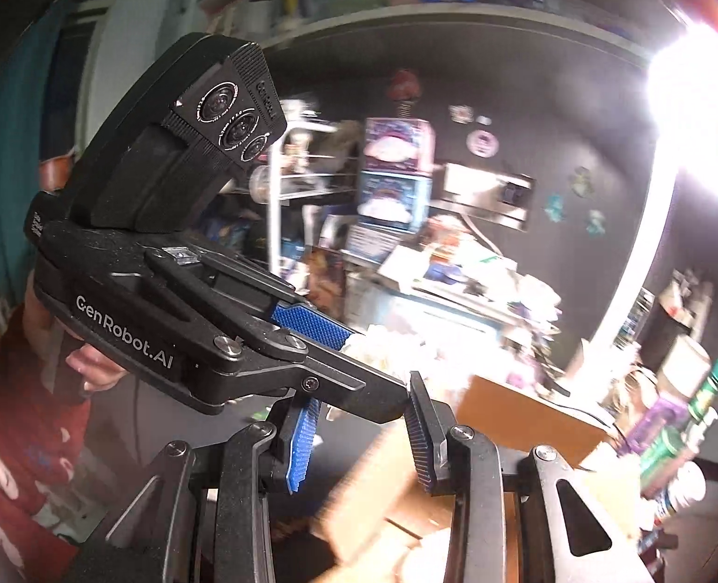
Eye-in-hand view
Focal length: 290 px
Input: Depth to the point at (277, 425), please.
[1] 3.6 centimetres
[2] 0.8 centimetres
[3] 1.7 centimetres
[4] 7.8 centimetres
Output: 4
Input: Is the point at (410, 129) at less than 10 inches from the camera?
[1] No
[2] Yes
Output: 1
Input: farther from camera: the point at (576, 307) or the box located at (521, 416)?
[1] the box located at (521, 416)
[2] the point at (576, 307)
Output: 2
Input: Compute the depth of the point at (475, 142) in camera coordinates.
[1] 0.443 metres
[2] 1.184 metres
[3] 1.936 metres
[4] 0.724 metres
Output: 1
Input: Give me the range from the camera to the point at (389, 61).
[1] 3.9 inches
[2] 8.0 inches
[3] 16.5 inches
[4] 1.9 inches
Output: 3
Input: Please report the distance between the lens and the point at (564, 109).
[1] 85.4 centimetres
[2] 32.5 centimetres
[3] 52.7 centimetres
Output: 2
